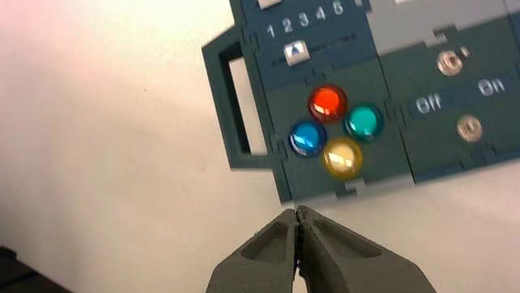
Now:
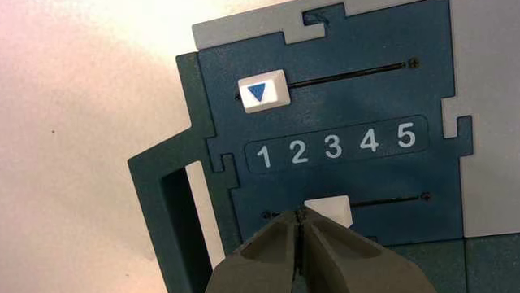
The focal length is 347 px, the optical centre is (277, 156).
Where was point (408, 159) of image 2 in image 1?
[341, 19]
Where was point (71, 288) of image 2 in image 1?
[144, 204]
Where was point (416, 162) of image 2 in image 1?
[345, 20]
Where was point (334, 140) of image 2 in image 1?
[304, 16]
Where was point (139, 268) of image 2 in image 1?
[194, 178]
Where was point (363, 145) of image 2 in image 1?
[318, 16]
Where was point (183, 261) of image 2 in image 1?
[229, 101]
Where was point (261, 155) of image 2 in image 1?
[269, 30]
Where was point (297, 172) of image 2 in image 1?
[287, 36]
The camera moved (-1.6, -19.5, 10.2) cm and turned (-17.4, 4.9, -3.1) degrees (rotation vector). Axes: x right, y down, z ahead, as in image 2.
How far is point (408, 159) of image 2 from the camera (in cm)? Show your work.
Same point in image 1: (341, 19)
Lens distortion: small
Corrected for the turn = (341, 19) rotated by (17.4, -4.9, 3.1) degrees = (332, -117)
Shift in y = -117 - 159 = -276 px
Pixels from centre = -117 - 156 = -273 px
Depth = (focal length * move down - pixels from centre * move ahead) / shift = (347 * (-19.5) - (-273) * 10.2) / (-276) = (-6766.5 - (-2784.6)) / (-276) = -3981.9 / (-276) = 14.4 cm
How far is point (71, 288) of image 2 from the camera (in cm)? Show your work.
Same point in image 1: (144, 204)
Lens distortion: small
Corrected for the turn = (144, 204) rotated by (17.4, -4.9, 3.1) degrees = (108, 89)
Shift in y = 89 - 288 = -199 px
Pixels from centre = 89 - 156 = -67 px
Depth = (focal length * move down - pixels from centre * move ahead) / shift = (347 * (-19.5) - (-67) * 10.2) / (-199) = (-6766.5 - (-683.4)) / (-199) = -6083.1 / (-199) = 30.6 cm
